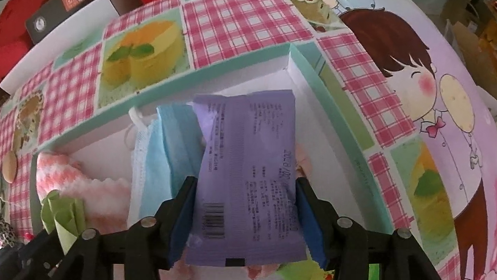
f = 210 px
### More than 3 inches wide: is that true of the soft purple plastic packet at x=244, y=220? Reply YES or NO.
NO

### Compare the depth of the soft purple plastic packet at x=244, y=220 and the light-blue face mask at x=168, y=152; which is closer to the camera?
the soft purple plastic packet

